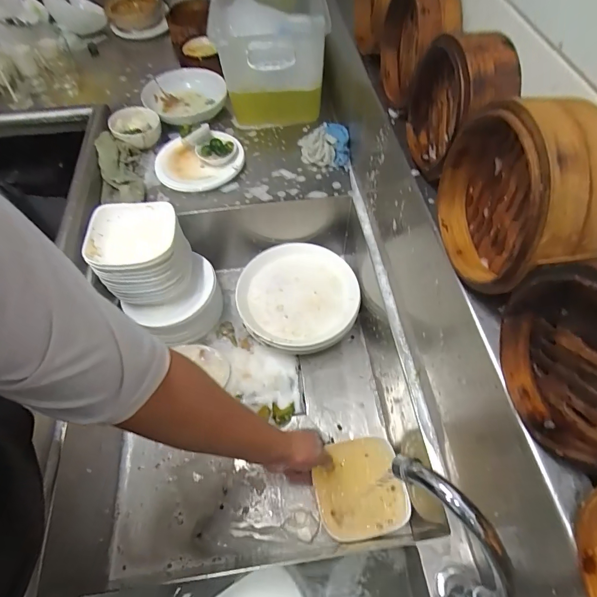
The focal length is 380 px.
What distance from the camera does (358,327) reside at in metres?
0.846

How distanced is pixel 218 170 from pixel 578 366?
2.417ft

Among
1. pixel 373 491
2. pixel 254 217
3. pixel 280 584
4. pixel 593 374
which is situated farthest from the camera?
pixel 254 217

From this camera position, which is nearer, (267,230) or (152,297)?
(152,297)

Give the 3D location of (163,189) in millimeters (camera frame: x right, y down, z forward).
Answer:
(-295, -238, 820)

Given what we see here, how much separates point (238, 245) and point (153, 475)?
1.659 feet

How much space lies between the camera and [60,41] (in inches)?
41.86

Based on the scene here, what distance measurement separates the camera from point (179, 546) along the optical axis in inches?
24.89

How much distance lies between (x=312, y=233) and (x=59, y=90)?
0.845 meters

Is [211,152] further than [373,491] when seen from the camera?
Yes

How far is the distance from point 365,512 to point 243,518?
211 millimetres

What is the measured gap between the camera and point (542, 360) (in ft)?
1.050

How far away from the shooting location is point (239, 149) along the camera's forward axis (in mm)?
840

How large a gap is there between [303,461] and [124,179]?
671mm

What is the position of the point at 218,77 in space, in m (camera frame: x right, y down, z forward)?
(-0.203, -0.564, 0.957)

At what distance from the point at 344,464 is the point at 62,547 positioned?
0.464m

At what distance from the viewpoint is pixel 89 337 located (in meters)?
0.297

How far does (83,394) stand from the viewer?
0.319 m

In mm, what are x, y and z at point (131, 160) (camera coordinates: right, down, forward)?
(-373, -307, 838)

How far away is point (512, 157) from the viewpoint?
0.341 meters

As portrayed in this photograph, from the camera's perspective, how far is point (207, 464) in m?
0.694

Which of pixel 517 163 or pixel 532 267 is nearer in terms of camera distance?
pixel 532 267

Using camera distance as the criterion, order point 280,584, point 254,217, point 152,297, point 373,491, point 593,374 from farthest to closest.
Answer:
point 254,217, point 152,297, point 373,491, point 280,584, point 593,374
